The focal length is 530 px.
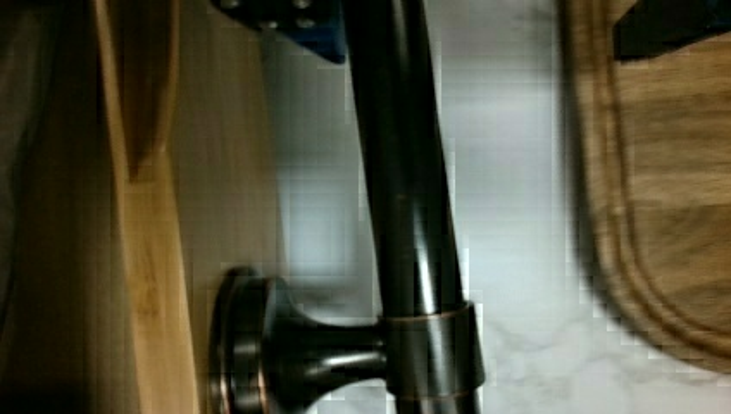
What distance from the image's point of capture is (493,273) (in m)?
0.218

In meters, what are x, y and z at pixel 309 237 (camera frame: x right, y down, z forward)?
(-0.027, 0.015, 0.224)

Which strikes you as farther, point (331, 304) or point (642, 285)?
point (331, 304)

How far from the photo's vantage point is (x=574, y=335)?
0.705 ft

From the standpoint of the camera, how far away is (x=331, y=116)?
0.224m

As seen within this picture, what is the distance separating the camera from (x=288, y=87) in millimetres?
225

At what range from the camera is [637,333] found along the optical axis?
21.3 cm

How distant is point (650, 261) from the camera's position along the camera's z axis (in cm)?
19.9

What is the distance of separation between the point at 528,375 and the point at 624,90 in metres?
0.118

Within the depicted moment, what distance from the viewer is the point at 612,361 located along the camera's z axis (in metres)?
0.214

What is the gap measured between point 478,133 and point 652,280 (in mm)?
86

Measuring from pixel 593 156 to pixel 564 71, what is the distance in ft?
0.127

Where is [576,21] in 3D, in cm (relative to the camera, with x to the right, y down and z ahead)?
(7.8, -6.9, 20.4)

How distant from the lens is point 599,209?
20.0 centimetres

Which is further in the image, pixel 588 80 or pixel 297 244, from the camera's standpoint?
pixel 297 244

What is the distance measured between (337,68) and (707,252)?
0.527ft

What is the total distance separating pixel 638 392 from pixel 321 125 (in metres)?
0.168

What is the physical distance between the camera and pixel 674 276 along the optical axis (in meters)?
0.199

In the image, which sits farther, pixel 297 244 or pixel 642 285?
pixel 297 244

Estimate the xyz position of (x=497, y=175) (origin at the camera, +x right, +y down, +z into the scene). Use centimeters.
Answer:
(5.1, -1.1, 21.9)

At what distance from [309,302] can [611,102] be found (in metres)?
0.143
